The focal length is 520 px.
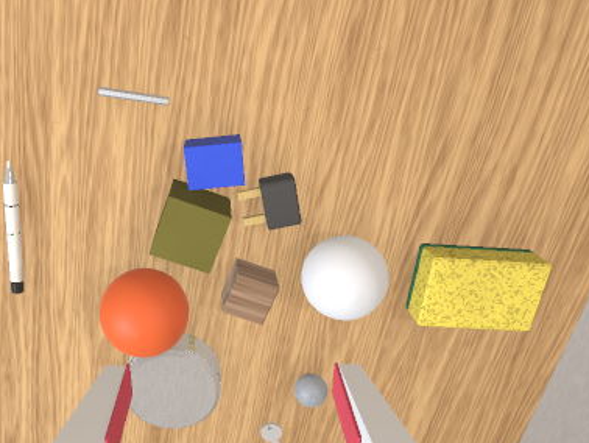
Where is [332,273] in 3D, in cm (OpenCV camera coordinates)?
(2.6, 3.9, 38.3)

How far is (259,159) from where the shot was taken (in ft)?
1.330

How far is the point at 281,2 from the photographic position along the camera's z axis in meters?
0.369

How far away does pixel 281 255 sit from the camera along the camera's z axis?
0.436 meters

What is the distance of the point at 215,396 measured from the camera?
43.5 centimetres

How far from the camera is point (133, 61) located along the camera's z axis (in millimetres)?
366

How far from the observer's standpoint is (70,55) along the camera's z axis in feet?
1.172

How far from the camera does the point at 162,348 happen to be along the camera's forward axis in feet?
1.246

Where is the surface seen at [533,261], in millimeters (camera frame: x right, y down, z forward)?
(187, 33, 442)

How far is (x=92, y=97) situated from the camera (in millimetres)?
369
